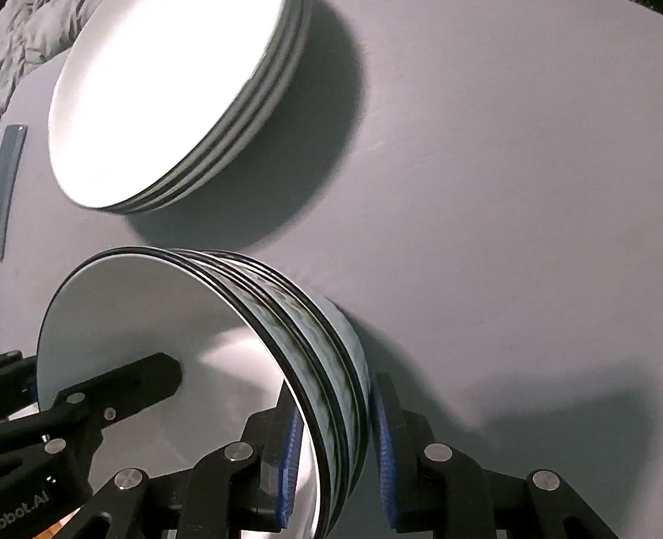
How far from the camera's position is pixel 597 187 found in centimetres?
11.3

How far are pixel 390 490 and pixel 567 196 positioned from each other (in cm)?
12.2

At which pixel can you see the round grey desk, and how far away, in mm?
[554,208], 120 mm

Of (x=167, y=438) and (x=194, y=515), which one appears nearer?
(x=194, y=515)

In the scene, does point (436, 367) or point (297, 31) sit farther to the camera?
point (436, 367)

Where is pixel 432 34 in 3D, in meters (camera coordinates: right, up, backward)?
(0.044, 0.106, -0.133)

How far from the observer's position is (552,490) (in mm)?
55

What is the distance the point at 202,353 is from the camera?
0.467 feet

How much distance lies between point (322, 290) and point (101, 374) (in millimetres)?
96

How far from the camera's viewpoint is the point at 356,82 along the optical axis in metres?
0.144

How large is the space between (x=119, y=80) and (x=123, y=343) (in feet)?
0.520

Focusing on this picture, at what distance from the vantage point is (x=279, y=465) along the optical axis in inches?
2.69

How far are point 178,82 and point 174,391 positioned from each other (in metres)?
0.150

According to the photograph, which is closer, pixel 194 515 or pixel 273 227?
pixel 194 515

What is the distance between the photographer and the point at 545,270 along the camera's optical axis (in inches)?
4.79

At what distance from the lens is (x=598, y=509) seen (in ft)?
0.350

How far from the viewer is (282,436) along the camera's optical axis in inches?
3.06

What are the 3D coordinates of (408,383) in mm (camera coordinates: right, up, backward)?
(31, -46, -139)
